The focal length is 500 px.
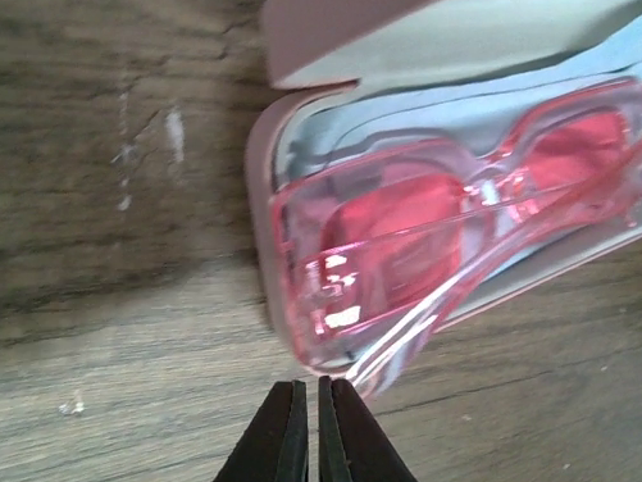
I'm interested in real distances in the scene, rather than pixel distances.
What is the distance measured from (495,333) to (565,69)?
0.090 m

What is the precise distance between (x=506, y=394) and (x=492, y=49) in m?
0.131

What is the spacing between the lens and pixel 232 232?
0.389ft

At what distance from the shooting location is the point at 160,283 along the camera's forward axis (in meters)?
0.113

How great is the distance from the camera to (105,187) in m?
0.102

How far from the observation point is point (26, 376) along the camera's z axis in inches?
4.11

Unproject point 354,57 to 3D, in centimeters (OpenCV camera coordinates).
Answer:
(0.6, -3.2, 8.5)

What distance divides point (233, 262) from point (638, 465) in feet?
0.887

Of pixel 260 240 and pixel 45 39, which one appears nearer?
pixel 45 39

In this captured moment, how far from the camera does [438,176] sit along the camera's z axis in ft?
0.431

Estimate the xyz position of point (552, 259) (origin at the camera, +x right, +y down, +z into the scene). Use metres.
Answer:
(0.073, 0.006, 0.160)

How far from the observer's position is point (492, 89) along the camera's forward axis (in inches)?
5.38

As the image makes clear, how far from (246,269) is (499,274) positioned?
7.7cm

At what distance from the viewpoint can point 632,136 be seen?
172 millimetres

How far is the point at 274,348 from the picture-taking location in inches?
5.29

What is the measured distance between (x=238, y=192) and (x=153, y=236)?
0.022 meters

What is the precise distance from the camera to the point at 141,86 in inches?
3.92

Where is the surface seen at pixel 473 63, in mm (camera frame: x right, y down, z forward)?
(39, -45, 127)

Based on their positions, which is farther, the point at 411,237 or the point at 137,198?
the point at 411,237
